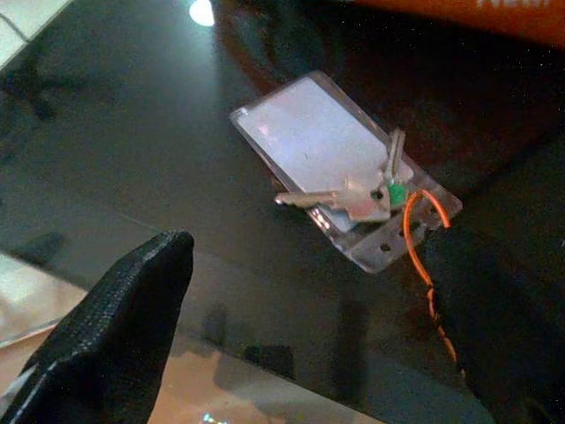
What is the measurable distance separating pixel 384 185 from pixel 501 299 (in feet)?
0.341

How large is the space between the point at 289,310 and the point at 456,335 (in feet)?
0.272

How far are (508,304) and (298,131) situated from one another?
14.2 centimetres

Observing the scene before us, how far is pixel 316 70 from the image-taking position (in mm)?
216

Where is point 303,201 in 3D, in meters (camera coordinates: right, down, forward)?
(0.010, -0.003, 0.168)

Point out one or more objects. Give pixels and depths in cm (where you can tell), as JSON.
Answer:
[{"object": "clear plastic card tag", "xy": [309, 147]}, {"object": "keys", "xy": [349, 199], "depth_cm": 16.8}, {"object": "thin orange cord", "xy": [408, 231]}]

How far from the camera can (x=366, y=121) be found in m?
0.197

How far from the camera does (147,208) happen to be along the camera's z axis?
17.7 cm

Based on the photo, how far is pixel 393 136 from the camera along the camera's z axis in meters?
0.184

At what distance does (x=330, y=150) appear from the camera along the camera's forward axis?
0.186m

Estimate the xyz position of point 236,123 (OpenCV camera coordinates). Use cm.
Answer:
(-2.5, -4.7, 19.8)

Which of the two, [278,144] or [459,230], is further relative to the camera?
[278,144]

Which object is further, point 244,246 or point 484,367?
point 244,246

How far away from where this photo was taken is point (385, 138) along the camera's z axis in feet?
0.624

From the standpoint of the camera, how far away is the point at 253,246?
0.166m

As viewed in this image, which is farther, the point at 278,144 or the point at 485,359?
the point at 278,144

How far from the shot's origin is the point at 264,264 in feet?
0.534
